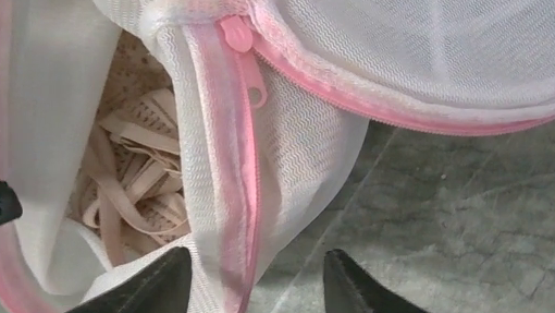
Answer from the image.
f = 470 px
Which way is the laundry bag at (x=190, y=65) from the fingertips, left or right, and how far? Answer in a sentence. Compared with the fingertips, the laundry bag at (x=190, y=65) sits off to the side by 1.8 cm to the left.
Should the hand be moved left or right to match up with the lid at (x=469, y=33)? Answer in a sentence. To reach the lid at (x=469, y=33), the hand has to go right.
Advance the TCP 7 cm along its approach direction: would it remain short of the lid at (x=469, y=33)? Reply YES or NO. NO
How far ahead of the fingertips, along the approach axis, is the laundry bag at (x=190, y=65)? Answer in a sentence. The approach depth from the fingertips to the laundry bag at (x=190, y=65) is about 3.0 cm.
